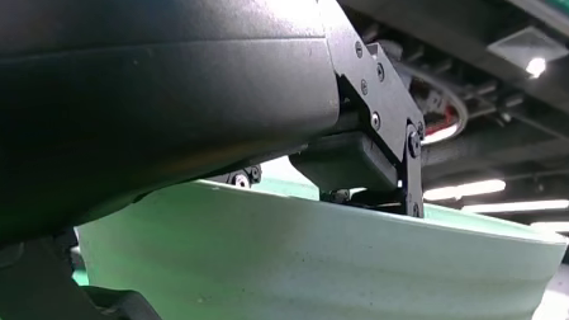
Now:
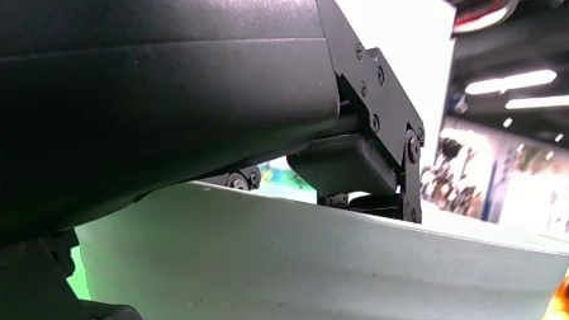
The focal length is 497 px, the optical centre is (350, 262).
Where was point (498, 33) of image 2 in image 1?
[451, 147]
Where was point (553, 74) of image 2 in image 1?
[502, 183]
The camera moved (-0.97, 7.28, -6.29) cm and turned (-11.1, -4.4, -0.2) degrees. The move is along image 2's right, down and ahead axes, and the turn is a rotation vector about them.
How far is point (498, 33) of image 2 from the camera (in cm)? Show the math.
Match in image 1: (451, 147)
Lens distortion: small
With the camera's turn undone = (451, 147) rotated by (11.1, 4.4, 0.2) degrees = (501, 36)
Disparity in x = 501 − 498 = 3 px, too small to triangulate
Depth by eye ≈ 541.7 cm
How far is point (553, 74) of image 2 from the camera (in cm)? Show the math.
Match in image 1: (502, 183)
Lens distortion: small
With the camera's turn undone = (502, 183) rotated by (11.1, 4.4, 0.2) degrees = (555, 77)
Disparity in y = 77 − 74 = 3 px, too small to triangulate
Depth by eye ≈ 570.4 cm
